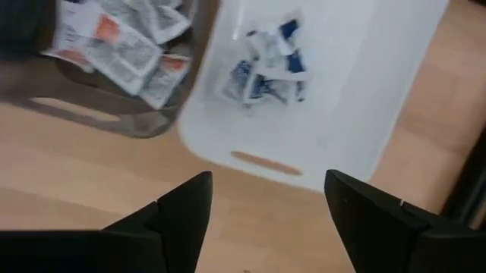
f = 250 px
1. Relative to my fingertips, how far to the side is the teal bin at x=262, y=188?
teal bin not found
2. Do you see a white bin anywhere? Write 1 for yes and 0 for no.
1
